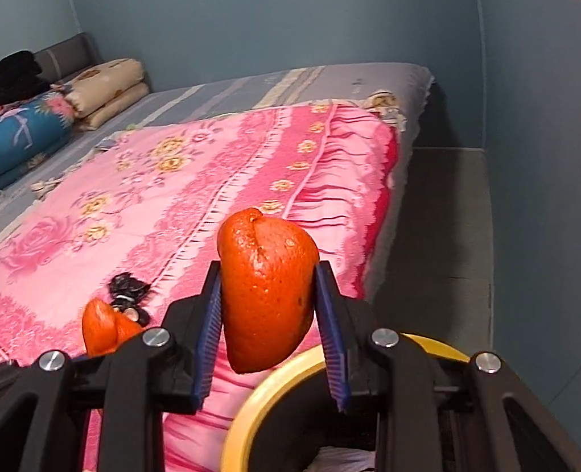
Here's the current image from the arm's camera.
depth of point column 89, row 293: 24.7in.
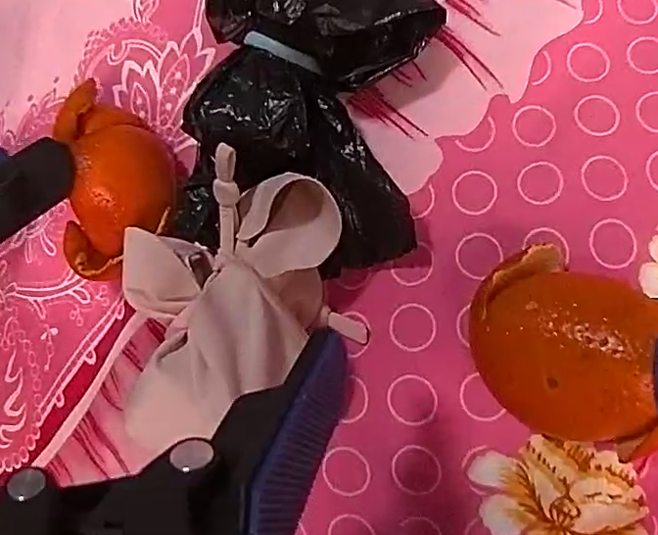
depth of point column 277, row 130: 7.1in.
